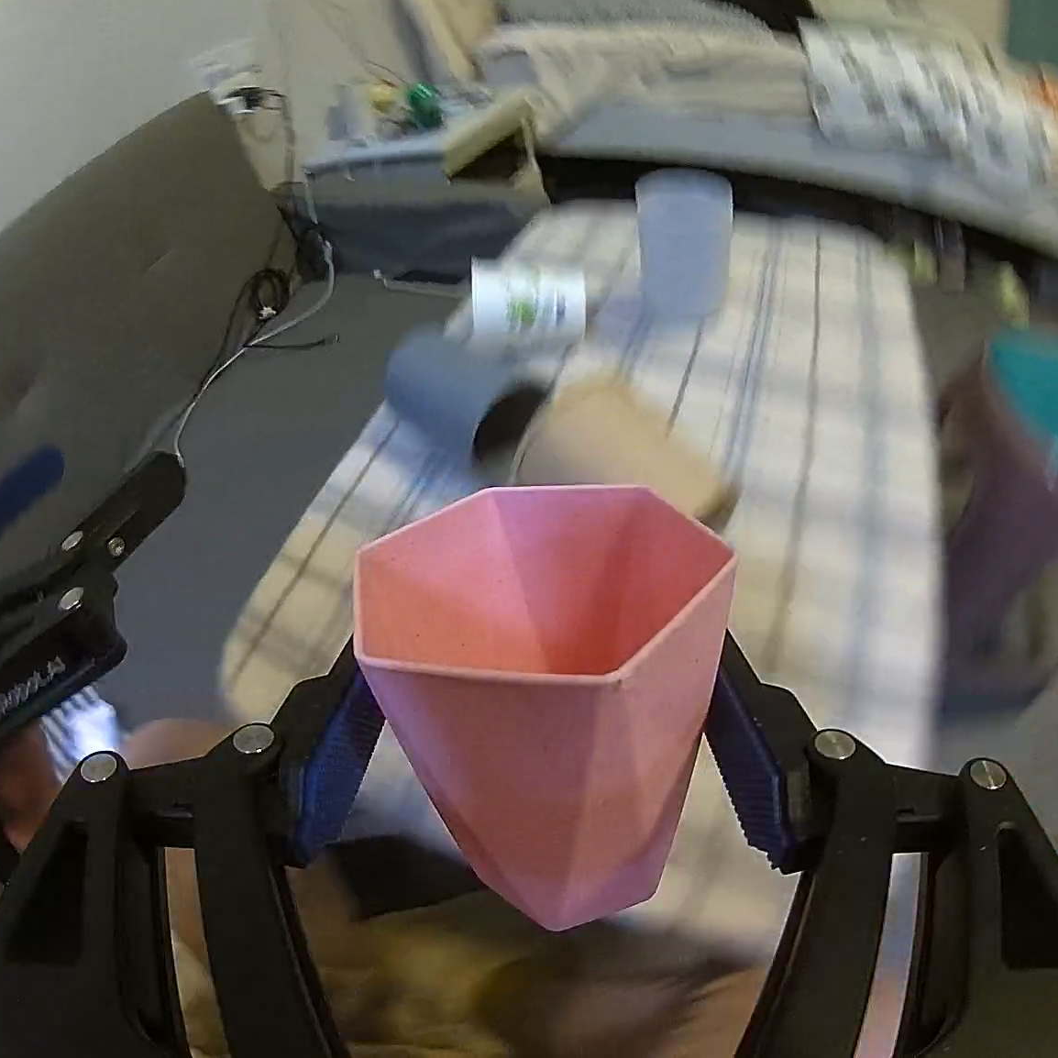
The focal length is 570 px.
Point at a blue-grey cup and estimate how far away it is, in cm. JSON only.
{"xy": [471, 402], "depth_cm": 30.8}
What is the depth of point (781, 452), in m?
0.336
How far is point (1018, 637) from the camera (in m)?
0.657
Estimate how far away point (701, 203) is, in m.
0.382
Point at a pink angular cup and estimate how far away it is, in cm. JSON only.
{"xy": [557, 770], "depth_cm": 7.8}
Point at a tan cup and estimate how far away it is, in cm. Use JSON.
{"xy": [593, 435], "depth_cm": 26.0}
